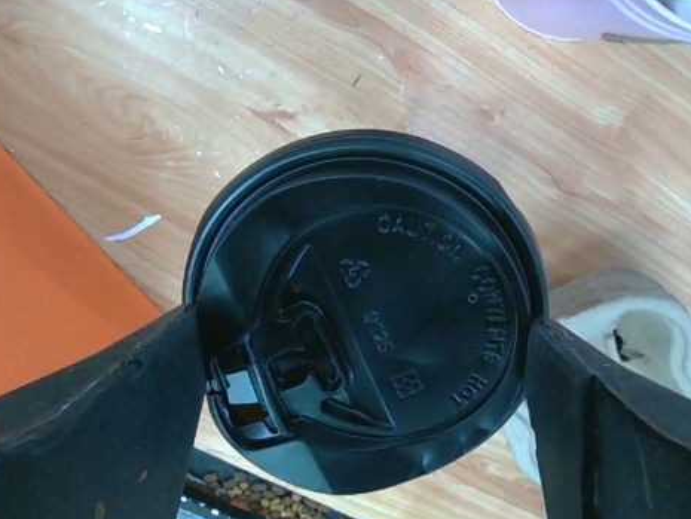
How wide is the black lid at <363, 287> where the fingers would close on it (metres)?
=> 0.077
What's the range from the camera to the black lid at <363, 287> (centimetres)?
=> 13.8
